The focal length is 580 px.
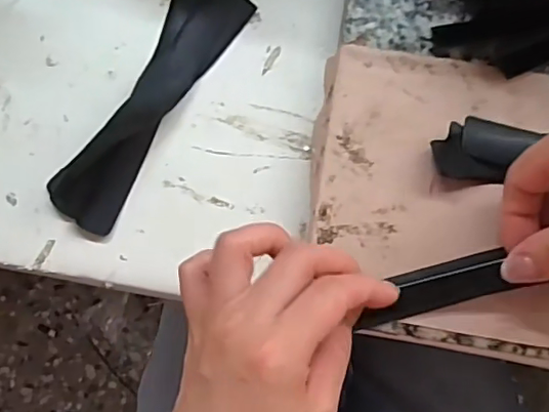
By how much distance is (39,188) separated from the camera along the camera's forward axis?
1.099 feet

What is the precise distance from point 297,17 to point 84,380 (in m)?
0.84

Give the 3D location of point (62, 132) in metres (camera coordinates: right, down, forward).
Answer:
(-0.128, -0.044, 0.340)

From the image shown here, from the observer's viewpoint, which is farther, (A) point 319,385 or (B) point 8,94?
(B) point 8,94

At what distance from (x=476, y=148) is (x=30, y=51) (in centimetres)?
26.6

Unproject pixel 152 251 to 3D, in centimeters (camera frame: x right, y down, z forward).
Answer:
(-7.2, 2.7, 33.3)

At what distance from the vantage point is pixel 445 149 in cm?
30.6

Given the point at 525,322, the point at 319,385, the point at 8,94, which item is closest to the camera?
the point at 319,385

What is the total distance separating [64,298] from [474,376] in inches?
30.42

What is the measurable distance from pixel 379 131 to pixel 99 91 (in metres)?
0.17

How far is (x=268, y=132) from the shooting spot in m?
0.35

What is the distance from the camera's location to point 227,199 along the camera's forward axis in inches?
13.36

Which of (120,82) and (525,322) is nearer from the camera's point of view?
(525,322)

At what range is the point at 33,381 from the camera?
993 mm

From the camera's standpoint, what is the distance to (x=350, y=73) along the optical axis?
325 mm

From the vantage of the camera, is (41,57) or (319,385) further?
(41,57)

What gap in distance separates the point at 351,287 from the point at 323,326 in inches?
0.93

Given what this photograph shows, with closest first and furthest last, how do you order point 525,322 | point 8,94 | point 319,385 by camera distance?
point 319,385
point 525,322
point 8,94

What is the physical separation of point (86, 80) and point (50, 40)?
3.4 cm

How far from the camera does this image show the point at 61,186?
332mm

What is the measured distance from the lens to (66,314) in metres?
1.01

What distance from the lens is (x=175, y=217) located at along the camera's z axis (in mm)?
337

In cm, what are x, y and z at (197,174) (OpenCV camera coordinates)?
(-4.7, -1.9, 34.1)
